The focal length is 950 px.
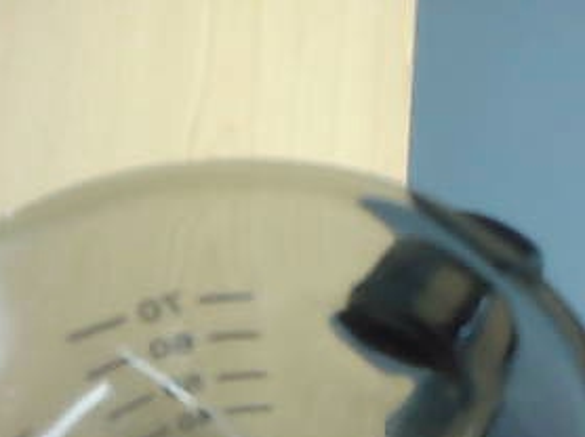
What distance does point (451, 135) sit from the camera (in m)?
0.63

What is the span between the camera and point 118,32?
422 mm

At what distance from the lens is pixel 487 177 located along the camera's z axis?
24.27 inches

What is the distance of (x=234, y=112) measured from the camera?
0.49m

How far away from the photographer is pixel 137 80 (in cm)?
43.4

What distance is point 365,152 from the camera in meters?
0.60

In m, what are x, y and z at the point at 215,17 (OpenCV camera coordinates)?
(-0.038, -0.100, 0.475)

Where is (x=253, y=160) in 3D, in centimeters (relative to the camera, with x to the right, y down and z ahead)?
(-2.0, -3.0, 50.2)

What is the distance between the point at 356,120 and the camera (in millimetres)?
589

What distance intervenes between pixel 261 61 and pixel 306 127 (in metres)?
0.05

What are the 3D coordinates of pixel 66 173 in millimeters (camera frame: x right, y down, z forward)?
(-93, -19, 403)

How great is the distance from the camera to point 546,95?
23.43 inches

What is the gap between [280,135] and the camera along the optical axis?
1.725 ft
